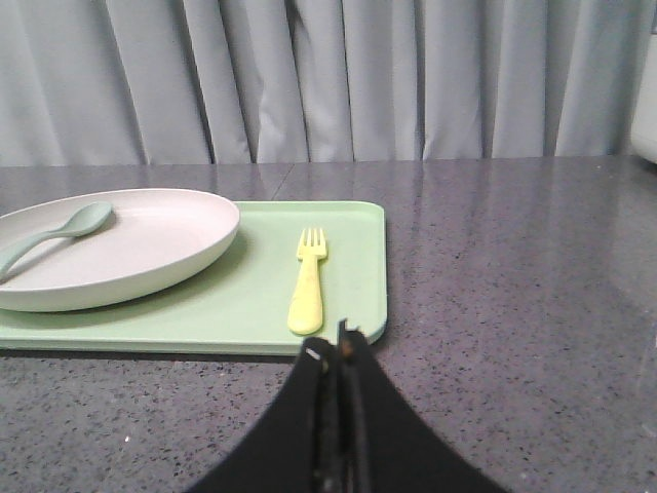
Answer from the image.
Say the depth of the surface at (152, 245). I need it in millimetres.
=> Roughly 463 millimetres from the viewpoint.
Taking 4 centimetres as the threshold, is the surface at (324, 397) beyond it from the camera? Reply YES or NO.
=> YES.
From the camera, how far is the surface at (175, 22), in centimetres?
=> I'd estimate 71.6 centimetres.
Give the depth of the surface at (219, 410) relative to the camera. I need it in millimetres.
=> Close to 259 millimetres.
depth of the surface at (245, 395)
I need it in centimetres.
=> Approximately 26.8 centimetres.
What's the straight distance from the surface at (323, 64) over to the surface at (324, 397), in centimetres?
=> 68.0 centimetres or so.
